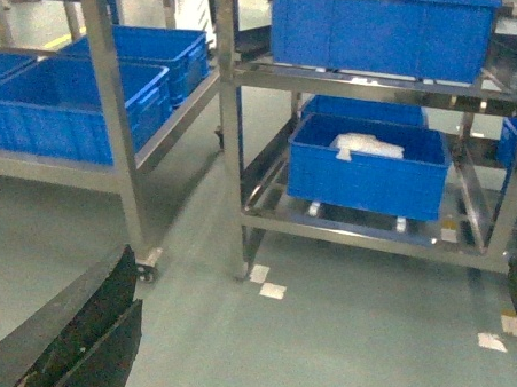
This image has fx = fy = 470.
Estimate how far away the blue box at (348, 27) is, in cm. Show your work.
True span ≈ 45.1 cm
Edges: (273, 20), (488, 41)
Span in pixels = √((488 − 273)² + (41 − 20)²) = 216 px
Distance = focal length × true span ÷ span in pixels = 470 × 45.1 ÷ 216 = 98.1 cm
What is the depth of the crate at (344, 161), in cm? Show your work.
True span ≈ 40.4 cm
Edges: (290, 152), (445, 178)
Span in pixels = √((445 − 290)² + (178 − 152)²) = 157 px
Distance = focal length × true span ÷ span in pixels = 470 × 40.4 ÷ 157 = 120.9 cm
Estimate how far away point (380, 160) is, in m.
1.194
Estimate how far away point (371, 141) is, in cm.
122.0
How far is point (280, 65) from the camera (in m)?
1.055
